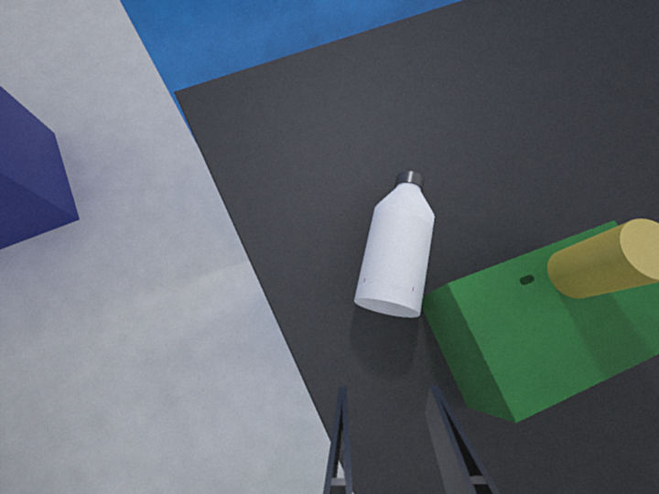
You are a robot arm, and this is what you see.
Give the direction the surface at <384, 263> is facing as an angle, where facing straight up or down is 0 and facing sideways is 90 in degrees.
27 deg.
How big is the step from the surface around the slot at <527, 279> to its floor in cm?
0.7 centimetres.
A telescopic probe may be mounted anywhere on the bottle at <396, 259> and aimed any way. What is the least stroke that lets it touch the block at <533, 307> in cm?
0.6 centimetres.
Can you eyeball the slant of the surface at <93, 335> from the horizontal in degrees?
0 deg.
